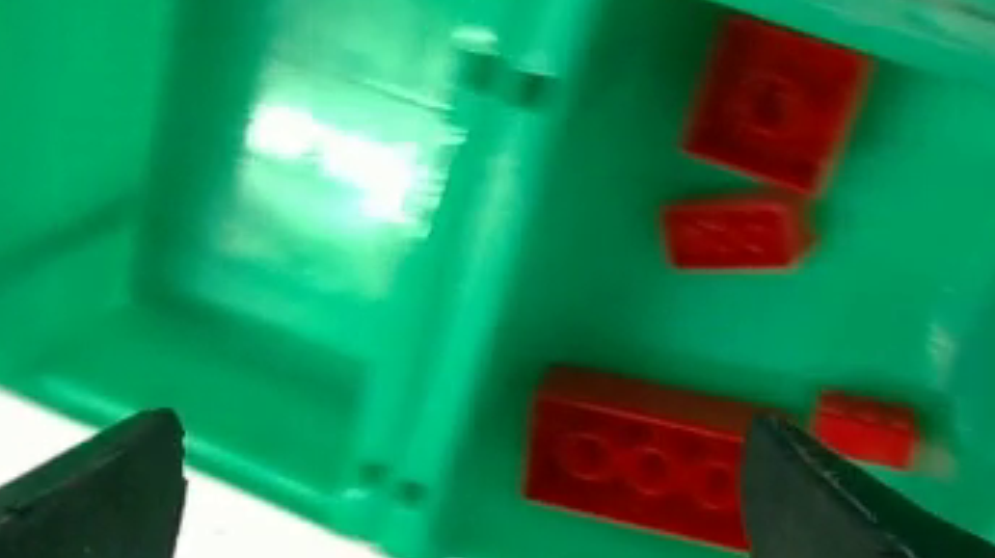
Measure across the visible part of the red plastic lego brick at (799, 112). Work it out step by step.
Actual span ≈ 3.2 cm
Edge pixels: (708, 80), (850, 130)
Span in the image = sqrt((850 - 708)^2 + (130 - 80)^2) = 151 px
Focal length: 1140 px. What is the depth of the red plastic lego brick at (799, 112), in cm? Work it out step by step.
Distance = focal length * actual span / span in the image = 1140 * 3.2 / 151 = 24.2 cm
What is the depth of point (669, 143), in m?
0.27
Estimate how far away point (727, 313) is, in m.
0.28
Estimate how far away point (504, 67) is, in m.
0.20
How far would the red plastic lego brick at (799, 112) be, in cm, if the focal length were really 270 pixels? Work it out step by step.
Distance = focal length * actual span / span in the image = 270 * 3.2 / 151 = 5.7 cm
